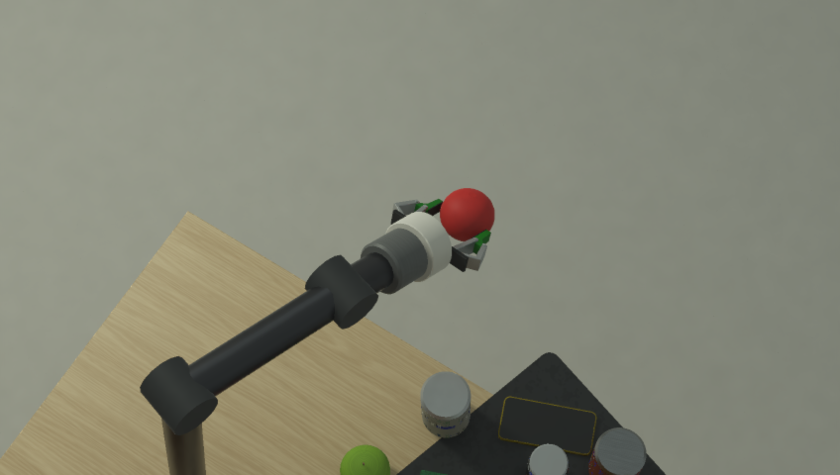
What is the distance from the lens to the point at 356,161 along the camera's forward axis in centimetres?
315.6

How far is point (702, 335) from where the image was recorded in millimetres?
2982

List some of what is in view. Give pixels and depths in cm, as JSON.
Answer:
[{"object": "can", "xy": [446, 404], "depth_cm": 206.0}]

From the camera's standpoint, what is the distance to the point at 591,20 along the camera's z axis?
3279 millimetres

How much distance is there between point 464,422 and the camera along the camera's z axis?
6.916 ft

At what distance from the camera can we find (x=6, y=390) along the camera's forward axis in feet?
9.754

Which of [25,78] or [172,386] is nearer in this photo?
[172,386]

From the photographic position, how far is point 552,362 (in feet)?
7.199

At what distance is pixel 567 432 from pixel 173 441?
68.0cm

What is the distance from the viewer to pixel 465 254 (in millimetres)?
1816

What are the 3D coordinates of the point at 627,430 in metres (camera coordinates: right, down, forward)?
(0.298, 0.279, 2.038)

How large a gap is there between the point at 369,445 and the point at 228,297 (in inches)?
13.69

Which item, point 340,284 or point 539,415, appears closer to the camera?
point 340,284

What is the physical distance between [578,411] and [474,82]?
1.240 metres

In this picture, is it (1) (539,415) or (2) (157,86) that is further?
(2) (157,86)

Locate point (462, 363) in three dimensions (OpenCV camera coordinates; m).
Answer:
(0.088, 0.265, 2.971)

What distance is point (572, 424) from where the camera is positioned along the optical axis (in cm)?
214.8

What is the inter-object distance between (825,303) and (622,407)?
1.624 feet
